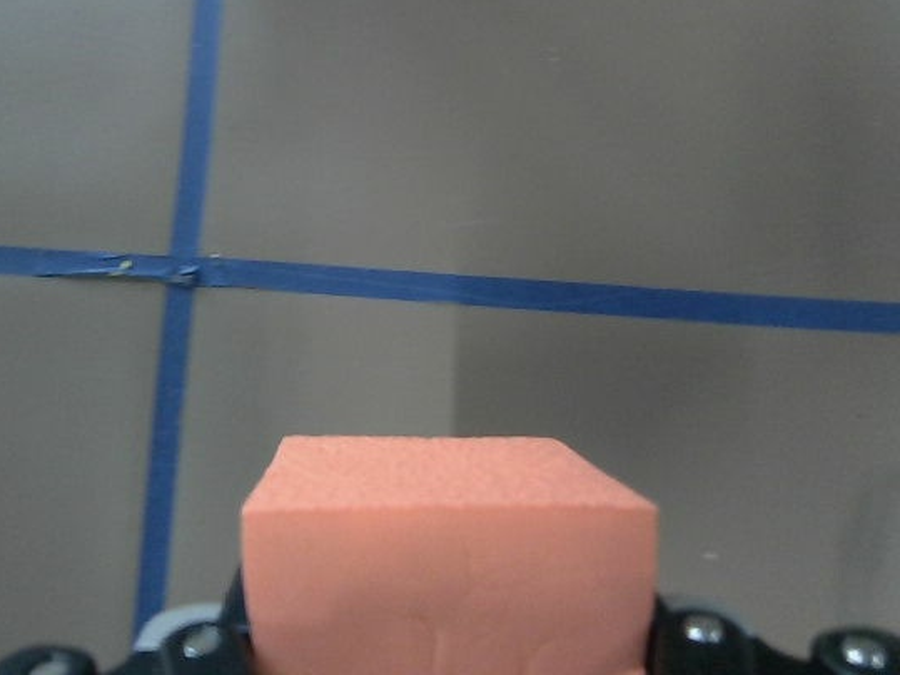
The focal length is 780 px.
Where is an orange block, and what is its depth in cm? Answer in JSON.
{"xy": [404, 557], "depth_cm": 10.8}
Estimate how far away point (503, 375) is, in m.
0.25
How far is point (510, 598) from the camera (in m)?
0.11
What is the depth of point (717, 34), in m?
0.26
